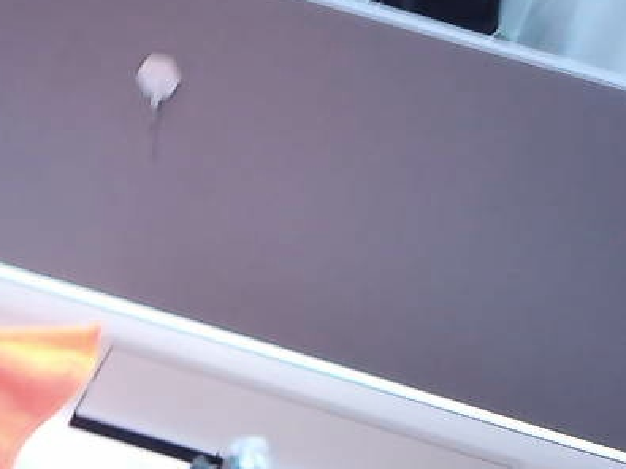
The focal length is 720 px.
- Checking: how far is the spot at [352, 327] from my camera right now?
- 0.637 metres
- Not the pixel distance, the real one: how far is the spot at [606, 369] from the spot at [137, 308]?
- 0.412 metres
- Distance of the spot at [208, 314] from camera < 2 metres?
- Yes
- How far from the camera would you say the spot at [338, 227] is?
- 0.579 metres
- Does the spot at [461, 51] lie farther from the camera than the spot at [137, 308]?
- No
